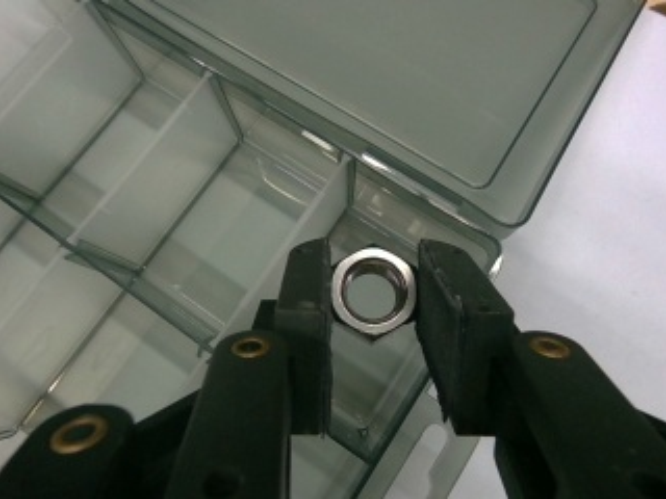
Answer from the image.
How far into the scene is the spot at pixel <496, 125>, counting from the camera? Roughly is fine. roughly 0.16 meters
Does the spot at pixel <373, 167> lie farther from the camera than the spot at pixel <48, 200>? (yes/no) no
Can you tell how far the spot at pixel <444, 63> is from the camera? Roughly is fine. roughly 0.17 meters
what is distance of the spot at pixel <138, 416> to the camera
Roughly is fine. roughly 0.15 meters
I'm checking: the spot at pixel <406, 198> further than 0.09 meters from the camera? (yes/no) yes
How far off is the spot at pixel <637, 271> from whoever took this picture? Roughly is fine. roughly 0.16 meters
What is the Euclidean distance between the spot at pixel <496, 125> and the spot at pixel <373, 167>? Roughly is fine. roughly 0.06 meters
